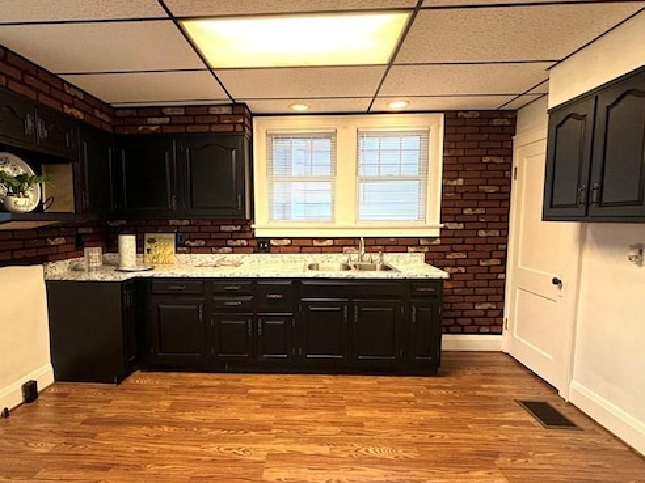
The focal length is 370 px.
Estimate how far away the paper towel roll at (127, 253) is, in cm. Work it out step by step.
Opposite edges: (127, 234), (127, 268)
True span ~ 30.9 cm
Apparent span = 268 - 234 = 34 px
Distance = focal length * true span / apparent span = 370 * 30.9 / 34 = 336.3 cm
